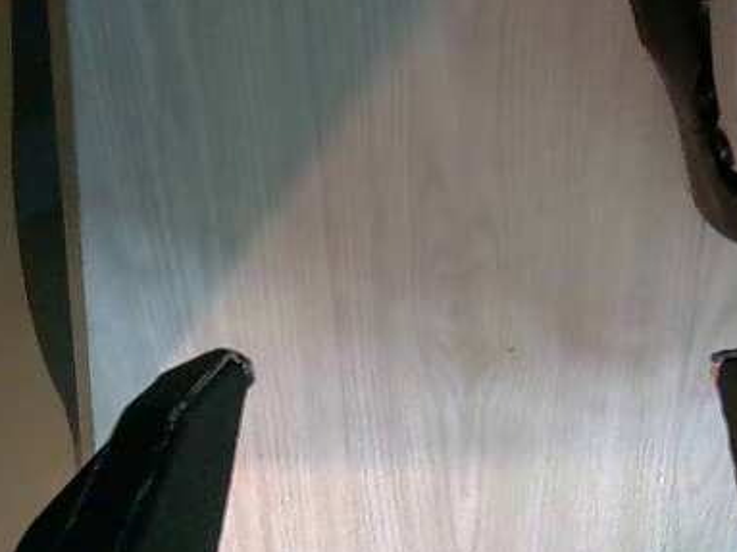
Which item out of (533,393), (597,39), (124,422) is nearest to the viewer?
(124,422)

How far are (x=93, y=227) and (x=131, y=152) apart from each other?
50 mm

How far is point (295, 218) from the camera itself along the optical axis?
0.409m

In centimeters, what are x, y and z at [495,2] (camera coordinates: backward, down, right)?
(-35.7, -12.5, 5.8)

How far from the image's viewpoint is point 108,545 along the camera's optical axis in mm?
70

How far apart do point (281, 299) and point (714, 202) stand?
226mm

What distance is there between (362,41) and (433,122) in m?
0.051

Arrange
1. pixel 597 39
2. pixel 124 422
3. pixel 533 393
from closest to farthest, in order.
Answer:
1. pixel 124 422
2. pixel 597 39
3. pixel 533 393

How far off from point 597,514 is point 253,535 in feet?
0.729

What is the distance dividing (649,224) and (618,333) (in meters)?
0.068

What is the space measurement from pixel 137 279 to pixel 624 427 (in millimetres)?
291

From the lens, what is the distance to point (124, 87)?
39.0 cm

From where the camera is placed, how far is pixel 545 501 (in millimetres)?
481

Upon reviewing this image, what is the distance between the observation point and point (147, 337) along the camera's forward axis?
44.8 cm

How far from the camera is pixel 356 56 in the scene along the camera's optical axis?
0.373m

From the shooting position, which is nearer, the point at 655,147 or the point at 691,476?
the point at 655,147

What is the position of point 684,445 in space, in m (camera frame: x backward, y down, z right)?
(-0.455, 0.102, 0.190)

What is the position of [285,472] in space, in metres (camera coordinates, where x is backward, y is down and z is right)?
(-0.486, 0.122, -0.051)

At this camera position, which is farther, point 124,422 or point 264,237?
point 264,237

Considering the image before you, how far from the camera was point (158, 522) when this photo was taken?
0.249 feet

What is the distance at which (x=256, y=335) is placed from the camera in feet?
1.455

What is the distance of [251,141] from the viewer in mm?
395
